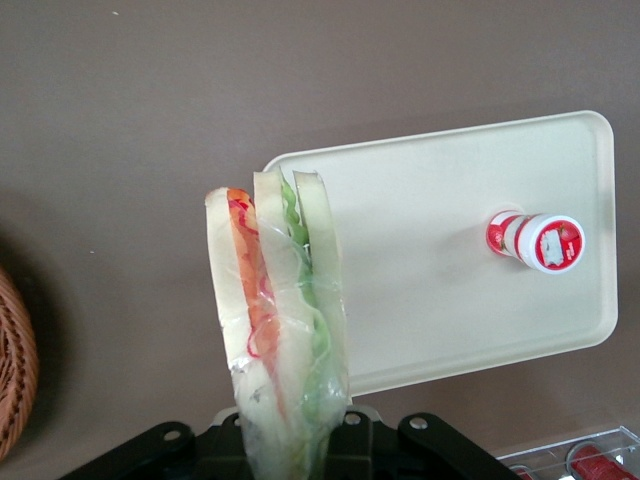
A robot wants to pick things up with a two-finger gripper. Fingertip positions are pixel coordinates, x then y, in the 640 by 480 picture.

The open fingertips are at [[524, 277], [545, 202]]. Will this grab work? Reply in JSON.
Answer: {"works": true}

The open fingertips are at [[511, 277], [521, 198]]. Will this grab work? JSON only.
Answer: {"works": true}

